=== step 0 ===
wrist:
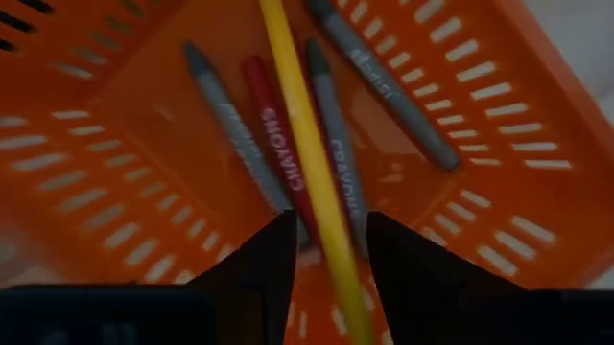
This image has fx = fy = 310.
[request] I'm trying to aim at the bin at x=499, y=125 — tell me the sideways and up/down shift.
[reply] 4.8 cm to the right, then 3.8 cm up
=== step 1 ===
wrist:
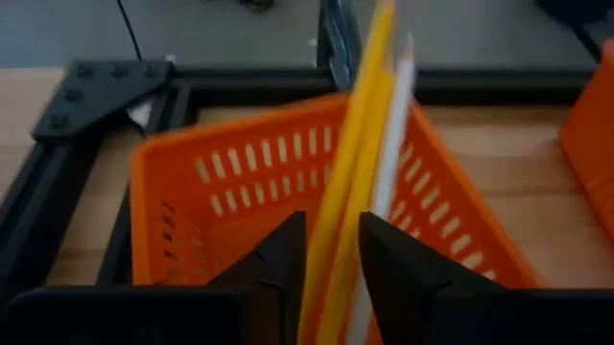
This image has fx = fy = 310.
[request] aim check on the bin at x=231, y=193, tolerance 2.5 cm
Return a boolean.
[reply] false
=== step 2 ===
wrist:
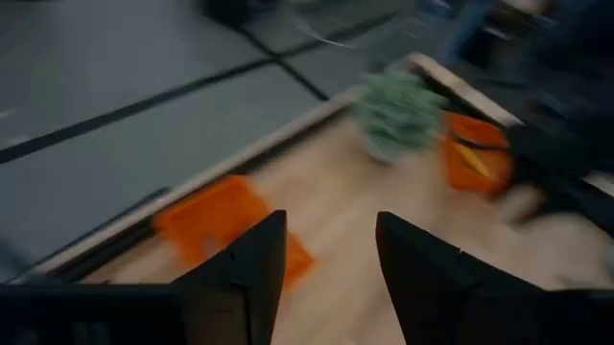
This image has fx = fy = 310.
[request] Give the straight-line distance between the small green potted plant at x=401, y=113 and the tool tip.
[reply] about 39.8 cm
